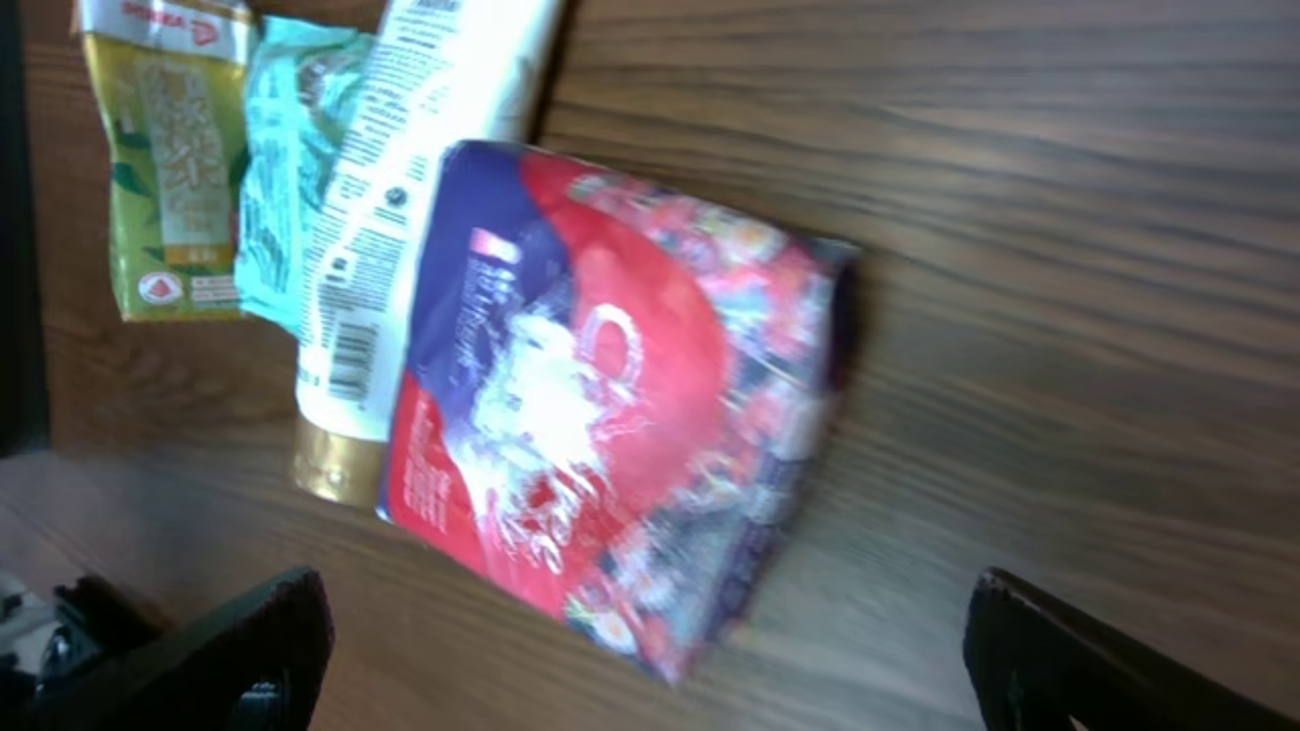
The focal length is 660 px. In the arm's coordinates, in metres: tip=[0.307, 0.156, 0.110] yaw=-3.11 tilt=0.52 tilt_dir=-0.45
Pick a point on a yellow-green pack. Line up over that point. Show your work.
Yellow-green pack: pixel (169, 49)
Spot straight below the gripper: (778, 460)
Offset right in the image ≈ -0.245 m
Offset up in the image ≈ 0.121 m
Image right, in the arm's axes = (cos(yaw), sin(yaw)) = (cos(-3.11), sin(-3.11)) = (-1.000, -0.032)
Image up, in the arm's axes = (-sin(yaw), cos(yaw)) = (0.032, -1.000)
Move = offset right · image right + offset up · image up = -0.245 · (-1.000, -0.032) + 0.121 · (0.032, -1.000) = (0.249, -0.113) m
Target = tip + move = (0.307, 0.156) + (0.249, -0.113) = (0.556, 0.043) m
Length of the move = √(0.249² + (-0.113)²) = 0.273 m
Already lined up (within 0.02 m)? 0.273 ≥ 0.02, so no
